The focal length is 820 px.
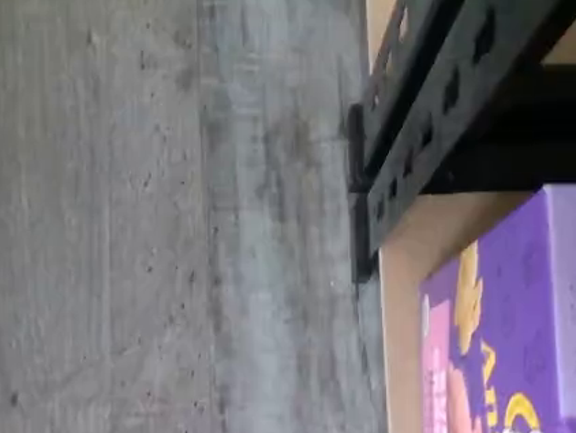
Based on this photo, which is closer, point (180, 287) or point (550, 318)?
point (550, 318)

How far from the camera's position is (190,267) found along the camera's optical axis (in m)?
0.476

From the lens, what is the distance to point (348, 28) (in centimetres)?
51.8

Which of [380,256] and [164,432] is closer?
[380,256]

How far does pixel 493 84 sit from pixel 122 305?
0.307 metres

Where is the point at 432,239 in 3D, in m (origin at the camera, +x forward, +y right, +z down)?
(0.410, 0.071, 0.012)

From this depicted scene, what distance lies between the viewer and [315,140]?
499mm

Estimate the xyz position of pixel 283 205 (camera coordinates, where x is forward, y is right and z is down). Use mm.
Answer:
(488, -3, -6)

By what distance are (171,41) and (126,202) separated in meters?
0.104

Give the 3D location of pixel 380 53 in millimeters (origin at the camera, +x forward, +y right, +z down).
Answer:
(391, 43, -75)

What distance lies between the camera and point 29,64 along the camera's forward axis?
50.0 centimetres

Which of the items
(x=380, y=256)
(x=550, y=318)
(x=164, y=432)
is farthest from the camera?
(x=164, y=432)

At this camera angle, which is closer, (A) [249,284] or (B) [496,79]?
(B) [496,79]

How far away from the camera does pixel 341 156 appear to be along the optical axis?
1.632 ft

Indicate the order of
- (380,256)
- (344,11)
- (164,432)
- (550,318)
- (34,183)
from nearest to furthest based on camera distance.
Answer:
1. (550,318)
2. (380,256)
3. (164,432)
4. (34,183)
5. (344,11)

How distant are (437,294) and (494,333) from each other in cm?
9.8

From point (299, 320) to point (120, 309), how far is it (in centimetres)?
10.3

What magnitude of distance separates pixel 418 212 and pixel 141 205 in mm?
167

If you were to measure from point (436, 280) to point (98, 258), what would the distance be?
210 millimetres

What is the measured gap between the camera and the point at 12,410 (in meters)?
0.451

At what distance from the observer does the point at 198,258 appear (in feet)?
1.565

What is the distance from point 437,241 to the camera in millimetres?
409

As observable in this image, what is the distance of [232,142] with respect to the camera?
0.495 meters
